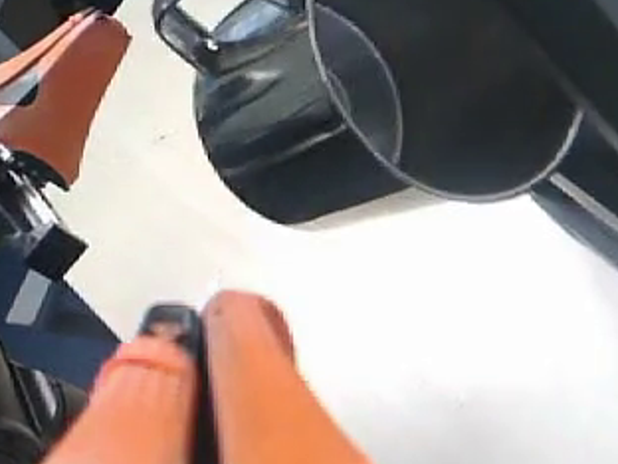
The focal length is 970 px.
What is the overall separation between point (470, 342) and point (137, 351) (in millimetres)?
389

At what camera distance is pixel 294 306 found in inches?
22.04

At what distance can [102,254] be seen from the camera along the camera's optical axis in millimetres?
710

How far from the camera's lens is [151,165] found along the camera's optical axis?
0.72 metres

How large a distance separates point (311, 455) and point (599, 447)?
0.35 meters

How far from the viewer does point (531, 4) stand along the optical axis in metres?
0.15

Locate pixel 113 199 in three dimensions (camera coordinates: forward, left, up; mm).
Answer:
(736, 148, 24)

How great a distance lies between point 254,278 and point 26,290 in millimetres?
469

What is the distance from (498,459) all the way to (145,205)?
346 mm

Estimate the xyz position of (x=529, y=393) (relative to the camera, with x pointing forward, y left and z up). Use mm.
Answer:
(444, -94, -68)

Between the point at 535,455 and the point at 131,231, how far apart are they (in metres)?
0.36

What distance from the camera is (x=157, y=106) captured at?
29.74 inches

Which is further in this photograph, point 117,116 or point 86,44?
point 117,116

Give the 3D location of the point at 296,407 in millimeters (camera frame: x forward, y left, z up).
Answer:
(92, 1, -16)

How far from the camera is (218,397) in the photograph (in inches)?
3.70

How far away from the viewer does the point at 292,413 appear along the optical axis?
3.56 inches

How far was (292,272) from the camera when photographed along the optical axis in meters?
0.57

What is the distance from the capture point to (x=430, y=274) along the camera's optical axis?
506mm

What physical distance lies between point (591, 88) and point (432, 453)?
0.32m

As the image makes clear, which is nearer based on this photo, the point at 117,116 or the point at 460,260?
the point at 460,260
